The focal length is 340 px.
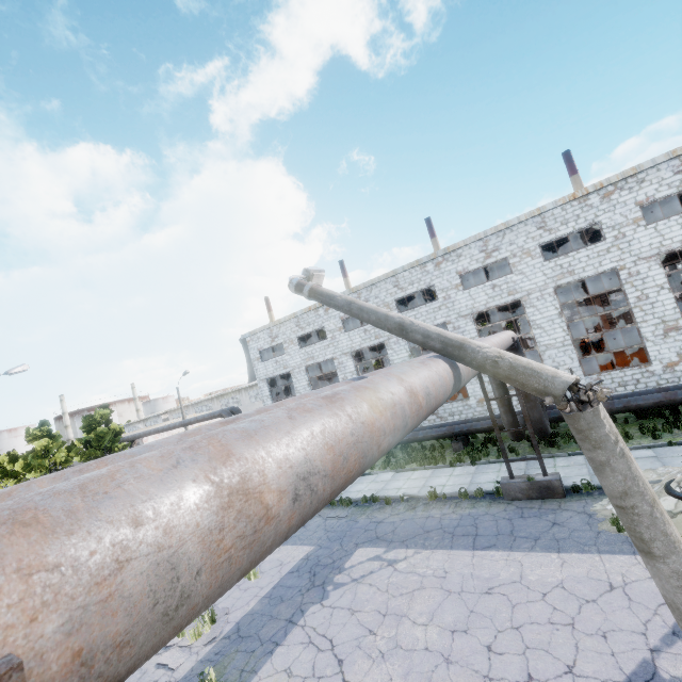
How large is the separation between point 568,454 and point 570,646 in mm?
9106

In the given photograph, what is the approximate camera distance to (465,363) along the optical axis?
4.19 m

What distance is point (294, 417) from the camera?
1.73 meters

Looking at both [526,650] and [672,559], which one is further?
[526,650]

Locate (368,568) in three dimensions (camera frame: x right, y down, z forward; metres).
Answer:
(0.77, 6.46, 9.68)

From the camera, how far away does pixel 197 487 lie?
3.69 feet

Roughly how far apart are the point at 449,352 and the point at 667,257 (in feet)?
122

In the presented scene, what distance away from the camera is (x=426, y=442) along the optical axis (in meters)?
21.1

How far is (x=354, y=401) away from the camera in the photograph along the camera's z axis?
85.0 inches

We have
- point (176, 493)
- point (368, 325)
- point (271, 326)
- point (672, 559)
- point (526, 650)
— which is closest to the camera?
point (176, 493)

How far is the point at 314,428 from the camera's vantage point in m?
1.71

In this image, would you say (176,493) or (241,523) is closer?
(176,493)

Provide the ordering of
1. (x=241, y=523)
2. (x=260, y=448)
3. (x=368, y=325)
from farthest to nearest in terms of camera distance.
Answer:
1. (x=368, y=325)
2. (x=260, y=448)
3. (x=241, y=523)

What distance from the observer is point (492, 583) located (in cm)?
775

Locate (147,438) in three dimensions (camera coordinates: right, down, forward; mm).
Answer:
(-22333, 11259, 39375)

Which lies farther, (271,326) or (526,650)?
(271,326)

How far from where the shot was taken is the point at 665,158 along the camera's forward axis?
16.1 meters

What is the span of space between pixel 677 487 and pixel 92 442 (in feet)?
135

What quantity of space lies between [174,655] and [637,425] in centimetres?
1822

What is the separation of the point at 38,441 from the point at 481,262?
51630 mm

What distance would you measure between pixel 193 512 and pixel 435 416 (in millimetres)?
23063

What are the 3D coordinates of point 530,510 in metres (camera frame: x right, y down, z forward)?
(5.70, 5.12, 10.28)

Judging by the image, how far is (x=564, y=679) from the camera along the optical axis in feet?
17.4
